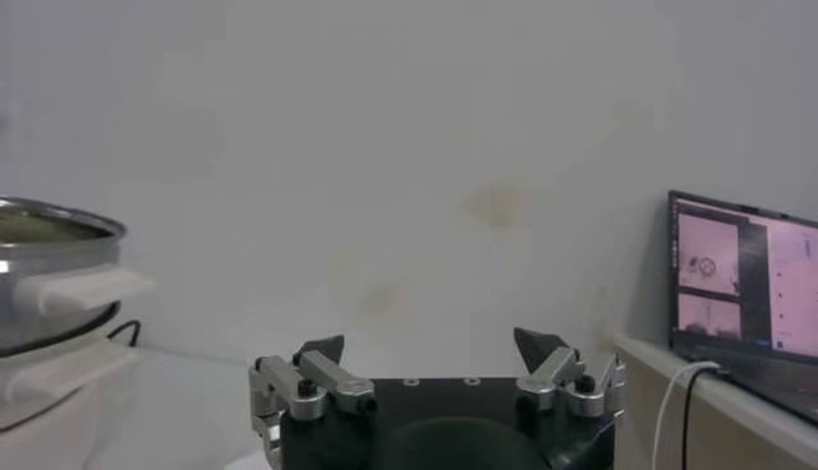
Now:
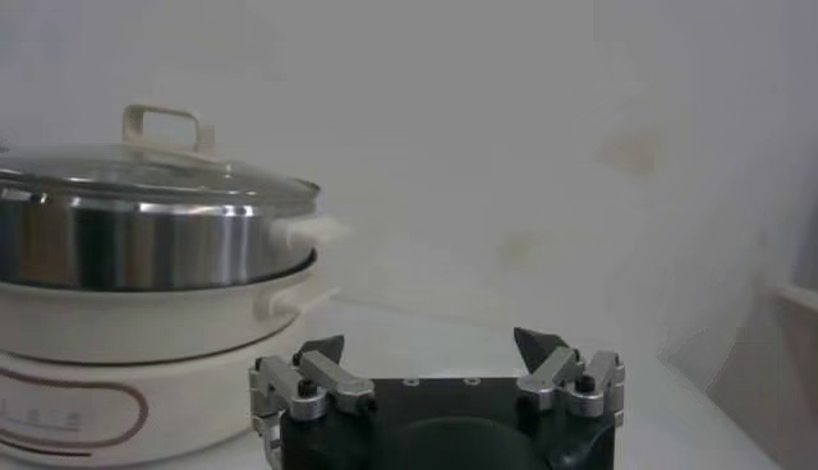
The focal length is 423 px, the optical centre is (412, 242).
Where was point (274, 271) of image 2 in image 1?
[21, 342]
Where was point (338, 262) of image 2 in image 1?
[180, 310]
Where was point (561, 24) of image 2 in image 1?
[426, 80]
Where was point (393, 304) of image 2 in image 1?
[243, 358]
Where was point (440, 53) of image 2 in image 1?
[305, 93]
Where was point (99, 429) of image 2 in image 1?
out of view
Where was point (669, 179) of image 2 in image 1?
[523, 234]
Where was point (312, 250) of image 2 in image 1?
[111, 307]
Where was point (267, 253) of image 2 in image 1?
[11, 321]
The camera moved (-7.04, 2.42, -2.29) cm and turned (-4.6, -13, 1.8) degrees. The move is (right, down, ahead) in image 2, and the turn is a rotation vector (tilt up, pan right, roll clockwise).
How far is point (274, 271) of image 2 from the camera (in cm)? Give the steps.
Match in image 1: (21, 342)
Lens distortion: small
Corrected for the turn = (21, 342) rotated by (4.6, 13, -1.8) degrees = (176, 303)
Parallax in x = 176 - 274 = -98 px
Pixels from centre = 176 - 412 = -236 px
Depth = (focal length · move right - pixels from centre · move ahead) / parallax = (423 · (-7.04) - (-236) · (-2.29)) / (-98) = (-2977.92 - 540.44) / (-98) = -3518.36 / (-98) = 35.9 cm
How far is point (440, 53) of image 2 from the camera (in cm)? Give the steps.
Match in image 1: (305, 93)
Lens distortion: small
Corrected for the turn = (305, 93) rotated by (4.6, 13, -1.8) degrees = (396, 61)
Parallax in x = 396 - 440 = -44 px
Pixels from centre = 396 - 412 = -16 px
Depth = (focal length · move right - pixels from centre · move ahead) / parallax = (423 · (-7.04) - (-16) · (-2.29)) / (-44) = (-2977.92 - 36.64) / (-44) = -3014.56 / (-44) = 68.5 cm
